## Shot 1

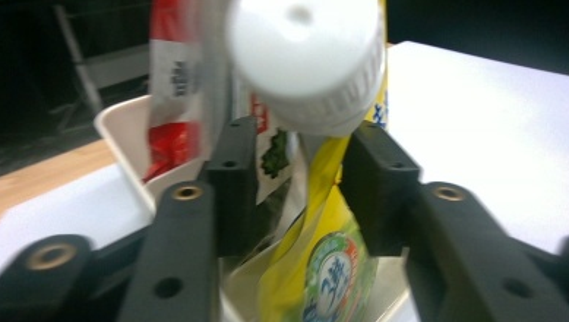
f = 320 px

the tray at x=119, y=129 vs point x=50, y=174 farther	point x=50, y=174
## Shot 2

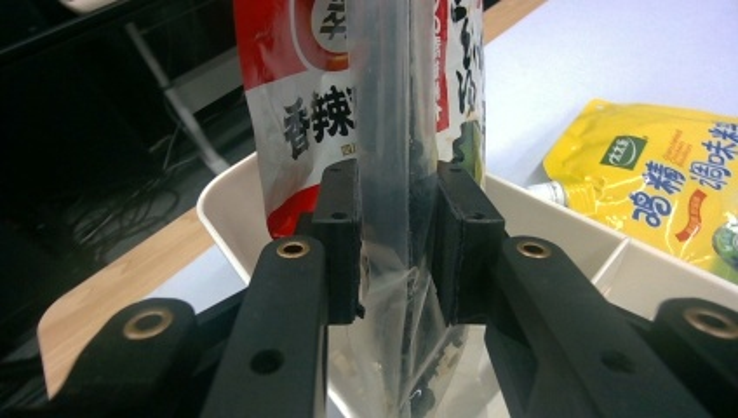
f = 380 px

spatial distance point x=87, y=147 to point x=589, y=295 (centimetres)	168.8
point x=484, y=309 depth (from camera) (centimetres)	8.8
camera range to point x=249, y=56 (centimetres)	14.8
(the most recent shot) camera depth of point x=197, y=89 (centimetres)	145.8
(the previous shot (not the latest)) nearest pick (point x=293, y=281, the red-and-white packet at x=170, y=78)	point x=293, y=281
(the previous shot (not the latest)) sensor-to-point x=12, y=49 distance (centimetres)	120.2
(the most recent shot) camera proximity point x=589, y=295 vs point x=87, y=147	point x=589, y=295
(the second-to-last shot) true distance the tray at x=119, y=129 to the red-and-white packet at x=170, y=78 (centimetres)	6.5
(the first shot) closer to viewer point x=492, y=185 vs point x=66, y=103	point x=492, y=185
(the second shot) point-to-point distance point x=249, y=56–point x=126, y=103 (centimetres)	161.5
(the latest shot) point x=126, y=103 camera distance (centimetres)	144.9
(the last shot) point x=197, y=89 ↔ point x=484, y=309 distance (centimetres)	161.0
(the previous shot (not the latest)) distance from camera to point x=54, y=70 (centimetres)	141.3
